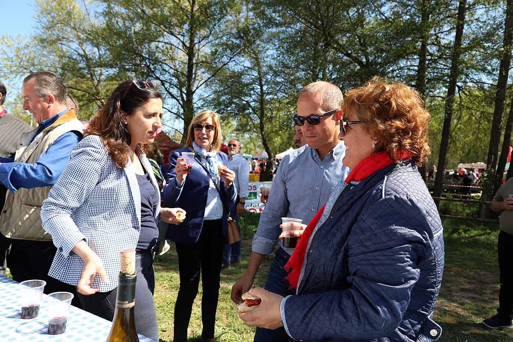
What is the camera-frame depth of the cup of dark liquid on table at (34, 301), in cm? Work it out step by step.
Edges: (31, 279), (33, 318)
Actual size parallel to the image plane ≈ 17.2 cm
Size in pixels = sqrt((33 - 31)^2 + (318 - 279)^2) = 39 px
Focal length ≈ 360 px
Depth = focal length * actual size / size in pixels = 360 * 17.2 / 39 = 158.8 cm
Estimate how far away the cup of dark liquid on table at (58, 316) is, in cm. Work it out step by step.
Edges: (59, 291), (59, 334)
Actual size parallel to the image plane ≈ 17.8 cm
Size in pixels = 334 - 291 = 43 px
Depth = focal length * actual size / size in pixels = 360 * 17.8 / 43 = 149.0 cm
